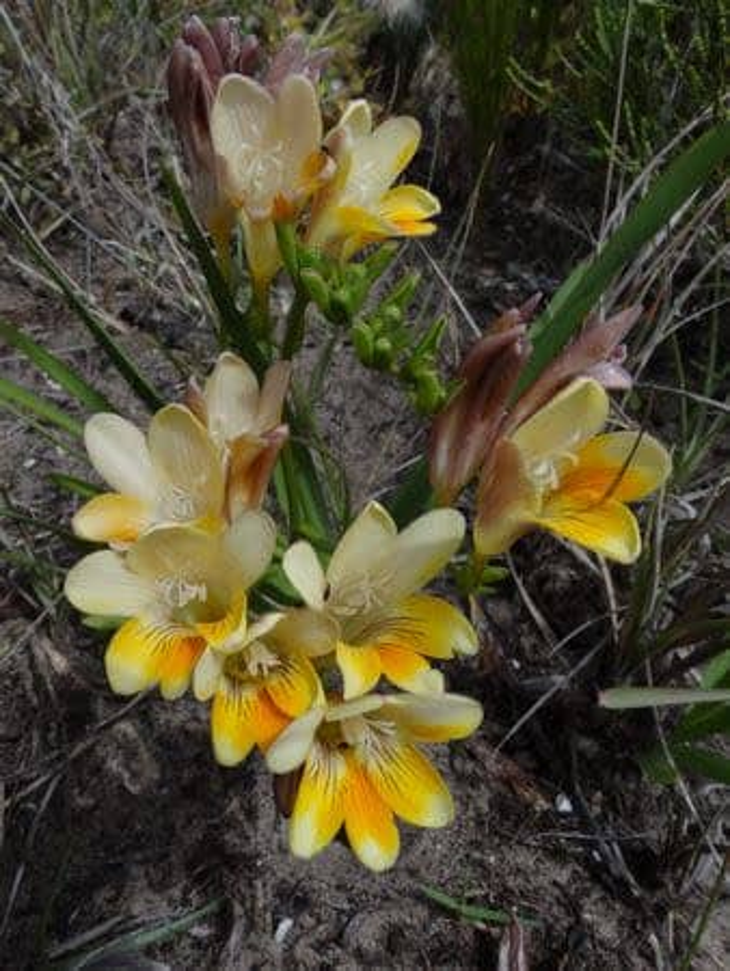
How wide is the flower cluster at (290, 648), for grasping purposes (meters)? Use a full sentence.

The flower cluster at (290, 648) measures 0.072 m across.

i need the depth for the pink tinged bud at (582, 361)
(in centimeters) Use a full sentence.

The distance between the lens and the pink tinged bud at (582, 361) is 32.5 cm.

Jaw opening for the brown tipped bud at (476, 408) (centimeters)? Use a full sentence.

From the image, the width of the brown tipped bud at (476, 408) is estimated at 1.1 cm.

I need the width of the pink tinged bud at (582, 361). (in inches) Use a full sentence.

The pink tinged bud at (582, 361) measures 0.4 in across.

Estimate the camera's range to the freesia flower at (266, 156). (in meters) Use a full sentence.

The range from the camera to the freesia flower at (266, 156) is 0.342 m.

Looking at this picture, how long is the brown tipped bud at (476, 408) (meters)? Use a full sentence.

The object referred to as the brown tipped bud at (476, 408) is roughly 0.040 m long.

